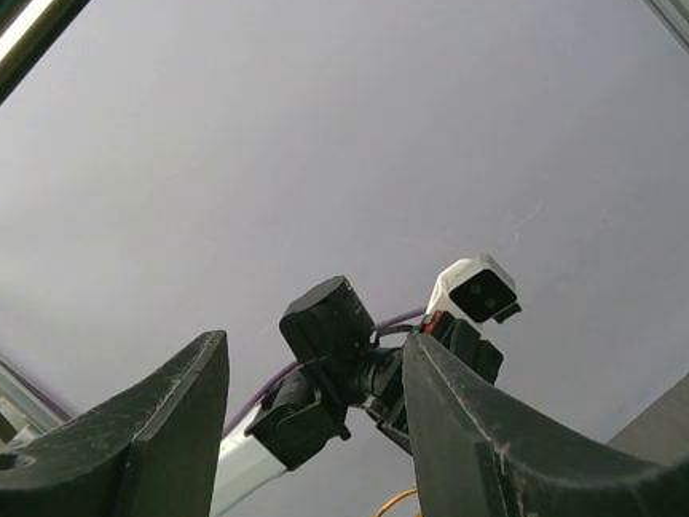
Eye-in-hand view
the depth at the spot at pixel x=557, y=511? 5.2 centimetres.
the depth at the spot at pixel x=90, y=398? 92.8 centimetres.
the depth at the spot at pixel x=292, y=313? 52.5 centimetres.
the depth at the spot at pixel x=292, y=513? 96.0 centimetres.
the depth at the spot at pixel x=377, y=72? 84.9 centimetres.
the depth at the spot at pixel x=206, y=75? 84.6 centimetres.
